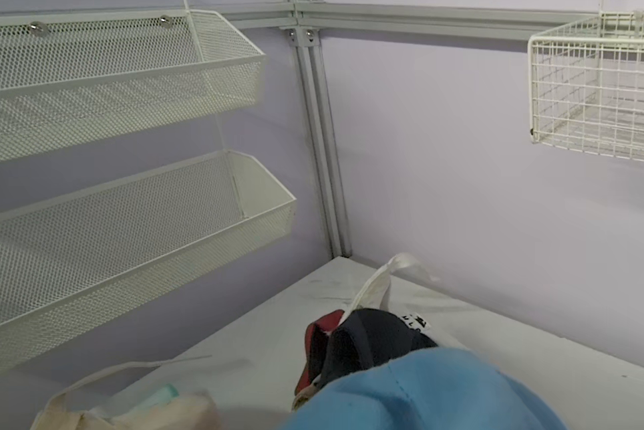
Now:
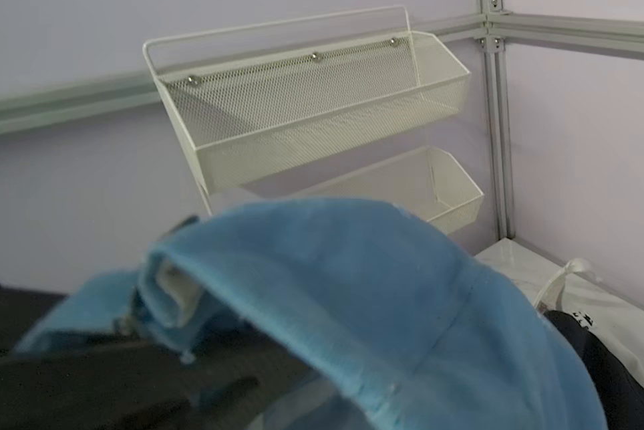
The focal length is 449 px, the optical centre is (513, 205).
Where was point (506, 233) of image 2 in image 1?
[341, 252]
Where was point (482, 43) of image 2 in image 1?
[292, 35]
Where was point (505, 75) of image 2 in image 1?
[323, 72]
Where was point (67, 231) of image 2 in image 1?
out of view
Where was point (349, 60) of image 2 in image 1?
[96, 37]
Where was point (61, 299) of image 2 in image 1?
moved
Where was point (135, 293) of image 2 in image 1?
moved
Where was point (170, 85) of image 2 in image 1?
out of view
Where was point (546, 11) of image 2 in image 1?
out of view
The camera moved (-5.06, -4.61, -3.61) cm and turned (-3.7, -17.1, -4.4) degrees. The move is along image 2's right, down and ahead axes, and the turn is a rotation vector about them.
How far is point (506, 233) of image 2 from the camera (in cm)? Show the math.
Match in image 1: (341, 252)
Lens distortion: small
Without the rotation = (341, 252) rotated by (3.7, 17.1, 4.4) degrees = (481, 213)
Shift in x = 481 - 506 = -25 px
Pixels from centre = 481 - 513 = -32 px
Depth = (focal length × move right - pixels from centre × move ahead) / shift = (449 × (-5.06) - (-32) × (-3.61)) / (-25) = (-2271.94 - 115.52) / (-25) = -2387.46 / (-25) = 95.5 cm
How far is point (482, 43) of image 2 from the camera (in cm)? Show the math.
Match in image 1: (292, 35)
Lens distortion: small, but non-square pixels can throw off triangulation
Depth ≈ 78.4 cm
